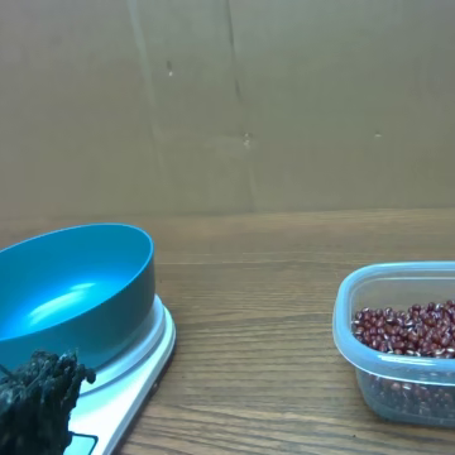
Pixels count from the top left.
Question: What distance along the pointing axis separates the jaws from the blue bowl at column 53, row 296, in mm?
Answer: 258 mm

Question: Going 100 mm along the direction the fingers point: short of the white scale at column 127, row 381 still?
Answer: yes

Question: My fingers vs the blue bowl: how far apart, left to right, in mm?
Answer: 221 mm to the left

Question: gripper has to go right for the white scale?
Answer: no

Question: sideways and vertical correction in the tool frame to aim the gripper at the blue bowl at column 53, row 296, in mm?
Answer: 221 mm to the left, 156 mm down

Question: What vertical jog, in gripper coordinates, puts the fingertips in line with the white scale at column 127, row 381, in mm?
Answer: 172 mm down

